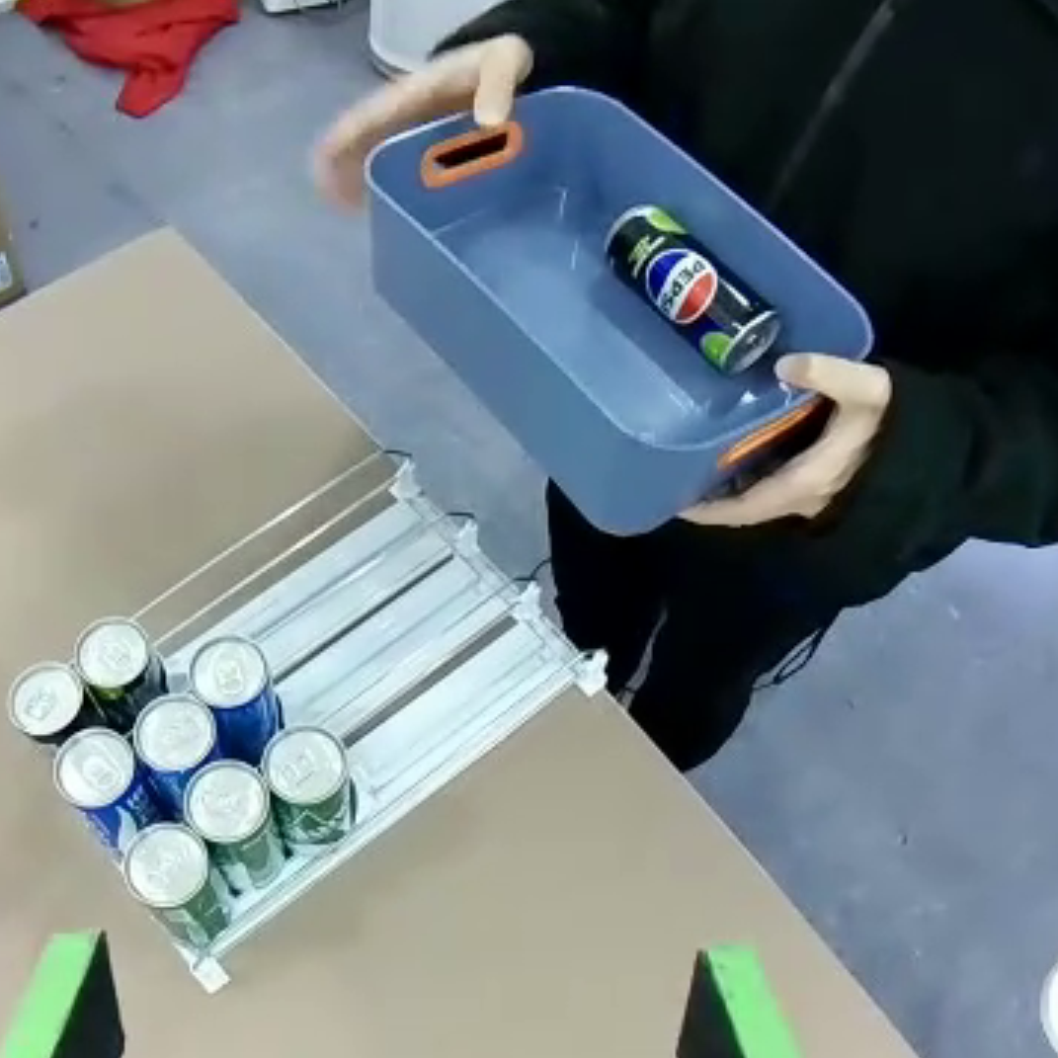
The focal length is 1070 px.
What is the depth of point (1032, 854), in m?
1.671
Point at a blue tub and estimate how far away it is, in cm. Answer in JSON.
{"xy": [493, 220], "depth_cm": 67.1}
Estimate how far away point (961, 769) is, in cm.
173.9
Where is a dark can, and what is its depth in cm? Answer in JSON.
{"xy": [659, 259], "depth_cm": 60.7}
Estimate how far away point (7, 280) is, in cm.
204.6
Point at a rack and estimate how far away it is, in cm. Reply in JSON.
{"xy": [395, 635], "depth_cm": 83.1}
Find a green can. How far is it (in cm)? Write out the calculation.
Location: (229, 813)
Opposite edges: (202, 838), (270, 815)
Size in the image = sqrt((270 - 202)**2 + (838 - 815)**2) = 72 px
Real size ~ 4.3 cm
Depth = focal length * real size / size in the image = 1070 * 4.3 / 72 = 63.9 cm
